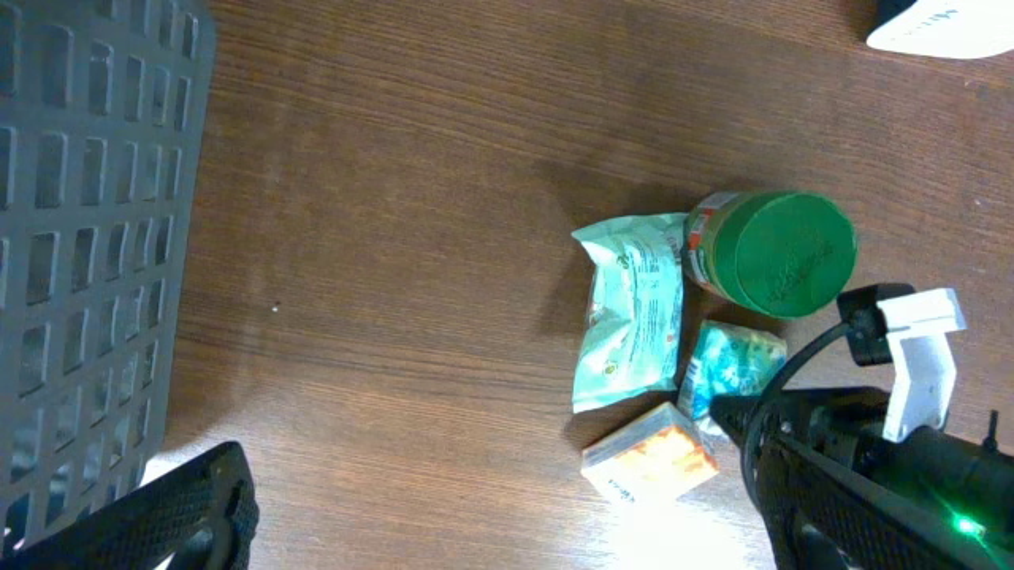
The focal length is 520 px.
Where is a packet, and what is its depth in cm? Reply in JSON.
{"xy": [631, 244], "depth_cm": 29.7}
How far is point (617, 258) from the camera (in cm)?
29.6
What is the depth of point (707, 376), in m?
0.34
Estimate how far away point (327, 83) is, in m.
0.32
